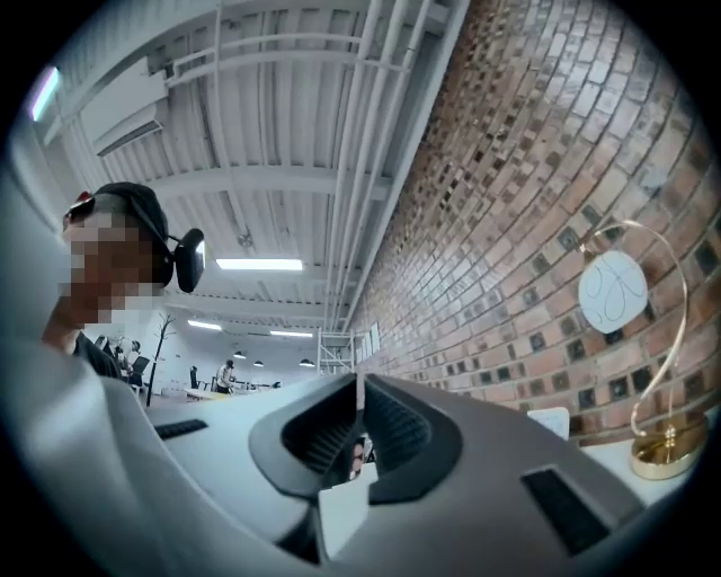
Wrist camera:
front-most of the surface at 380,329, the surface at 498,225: The surface at 498,225
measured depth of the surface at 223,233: 2.26 meters
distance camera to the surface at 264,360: 4.31 meters
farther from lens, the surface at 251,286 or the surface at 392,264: The surface at 251,286
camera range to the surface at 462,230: 0.64 meters
